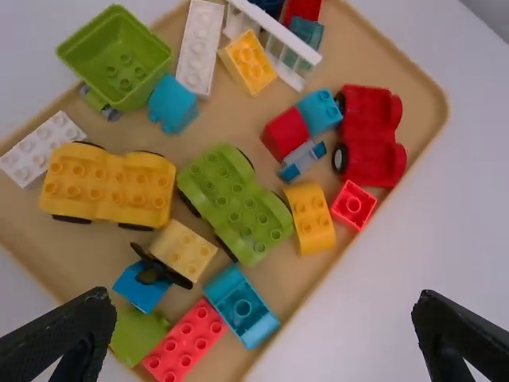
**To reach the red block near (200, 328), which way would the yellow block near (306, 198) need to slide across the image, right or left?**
left

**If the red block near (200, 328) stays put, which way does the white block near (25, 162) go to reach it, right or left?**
right

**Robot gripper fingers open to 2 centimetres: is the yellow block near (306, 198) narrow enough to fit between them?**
no

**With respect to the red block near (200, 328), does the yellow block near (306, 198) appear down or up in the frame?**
up

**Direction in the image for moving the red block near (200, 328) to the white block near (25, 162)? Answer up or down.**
up

